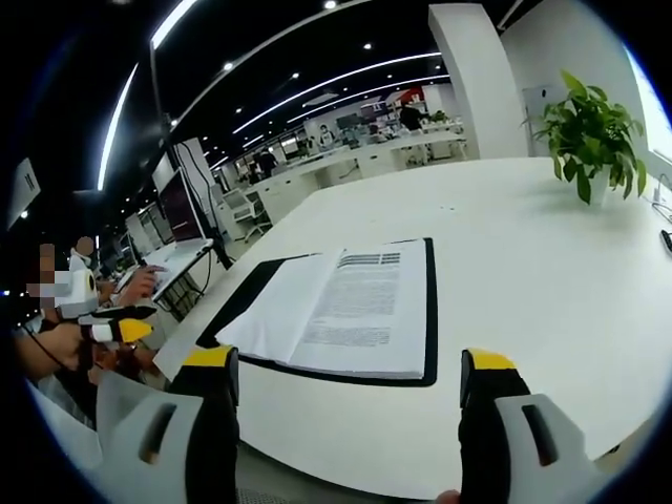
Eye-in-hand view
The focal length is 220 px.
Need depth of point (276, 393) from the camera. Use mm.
254 millimetres.

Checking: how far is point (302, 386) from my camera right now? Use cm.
25.4 centimetres.

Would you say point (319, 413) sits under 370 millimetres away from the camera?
Yep.

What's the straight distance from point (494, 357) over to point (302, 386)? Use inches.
9.2 inches.

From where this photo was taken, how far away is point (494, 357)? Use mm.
116 millimetres.

